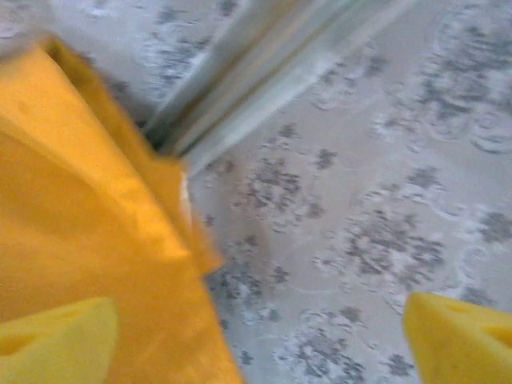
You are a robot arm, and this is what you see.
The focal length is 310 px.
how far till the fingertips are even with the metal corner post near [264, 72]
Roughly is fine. 5 inches
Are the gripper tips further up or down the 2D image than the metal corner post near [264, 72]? down
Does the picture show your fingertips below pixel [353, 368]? no
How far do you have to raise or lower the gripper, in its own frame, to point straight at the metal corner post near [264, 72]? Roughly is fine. 2 inches up
